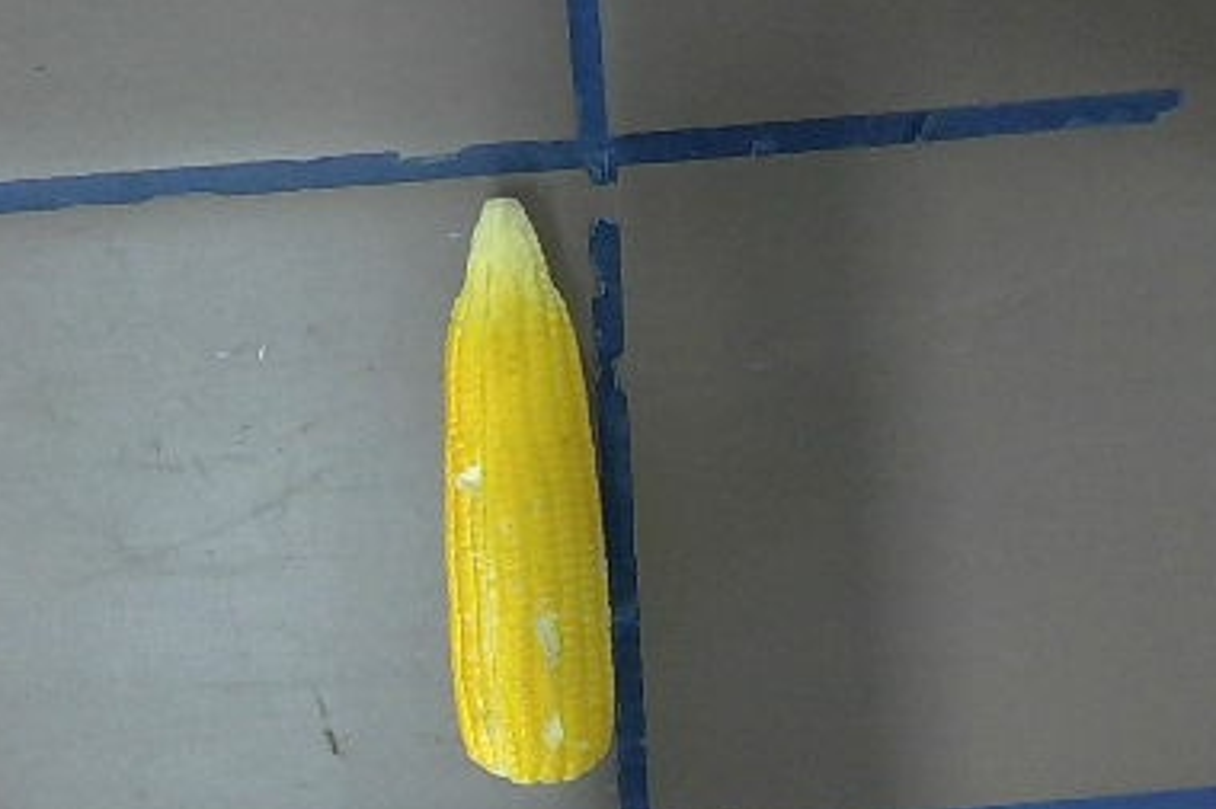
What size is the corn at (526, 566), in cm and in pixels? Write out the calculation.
Physical size ≈ 18.1 cm
Endpoints: (508, 199), (538, 780)
Size in the image = √((538 − 508)² + (780 − 199)²) = 582 px
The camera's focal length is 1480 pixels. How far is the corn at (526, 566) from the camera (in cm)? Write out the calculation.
Distance = focal length × physical size ÷ size in the image = 1480 × 18.1 ÷ 582 = 46.0 cm
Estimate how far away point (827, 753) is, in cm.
50.8
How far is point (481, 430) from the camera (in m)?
0.444
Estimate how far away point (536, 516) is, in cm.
44.4
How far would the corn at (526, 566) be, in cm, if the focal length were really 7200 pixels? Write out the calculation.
Distance = focal length × physical size ÷ size in the image = 7200 × 18.1 ÷ 582 = 223.9 cm
